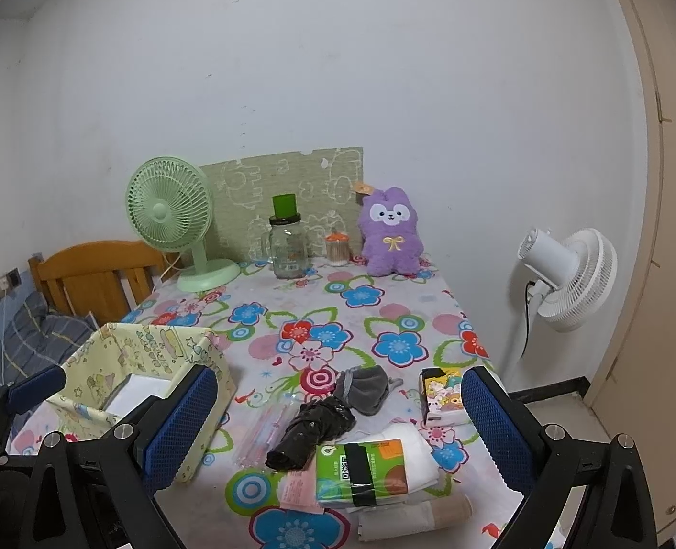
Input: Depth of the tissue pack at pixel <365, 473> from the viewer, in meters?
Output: Close to 0.192 m.
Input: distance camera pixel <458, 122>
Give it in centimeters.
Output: Pixel <458, 122> sits about 63.7 cm away.
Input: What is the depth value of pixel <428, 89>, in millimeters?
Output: 610 mm or so.
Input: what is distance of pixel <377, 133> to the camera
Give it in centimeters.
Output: About 66.5 cm from the camera.
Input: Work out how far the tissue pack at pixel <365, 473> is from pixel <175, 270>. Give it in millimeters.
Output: approx 810 mm
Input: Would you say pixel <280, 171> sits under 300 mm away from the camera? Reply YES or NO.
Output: NO.
